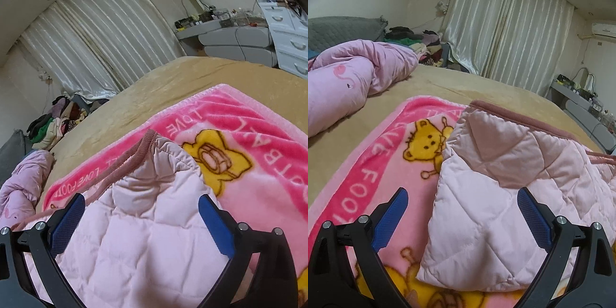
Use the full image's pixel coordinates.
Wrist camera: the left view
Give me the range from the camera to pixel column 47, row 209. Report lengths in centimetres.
49.6 centimetres.
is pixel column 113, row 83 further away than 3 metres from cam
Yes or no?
No.
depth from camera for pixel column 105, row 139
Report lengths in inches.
27.8 inches.
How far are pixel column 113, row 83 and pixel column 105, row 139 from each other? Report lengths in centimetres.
184.4 centimetres.
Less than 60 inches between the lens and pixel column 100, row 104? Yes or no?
No.
